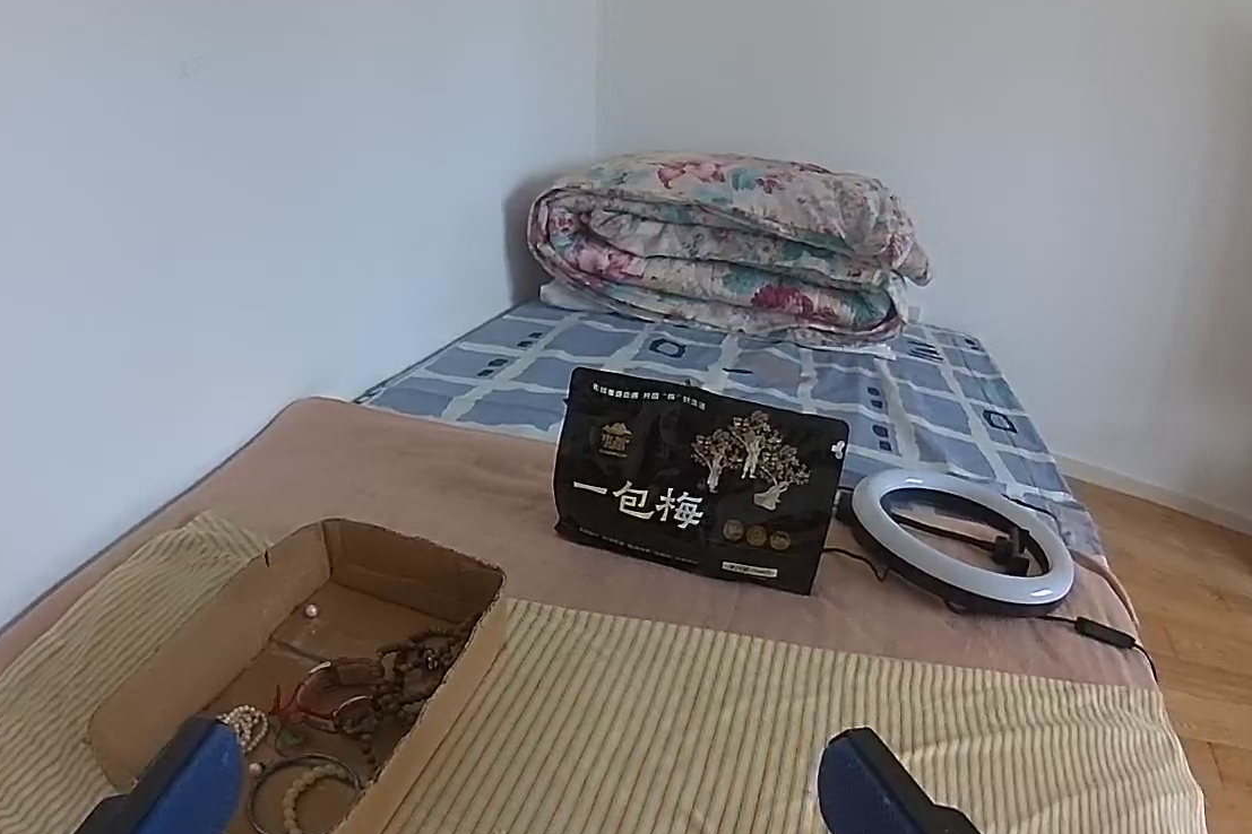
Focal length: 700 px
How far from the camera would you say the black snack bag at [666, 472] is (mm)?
564 mm

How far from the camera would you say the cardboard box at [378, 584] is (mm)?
526 mm

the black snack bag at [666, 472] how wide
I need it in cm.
14.7 cm

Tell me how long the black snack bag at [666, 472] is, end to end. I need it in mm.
234 mm

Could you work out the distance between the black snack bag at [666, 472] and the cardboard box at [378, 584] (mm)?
248 mm

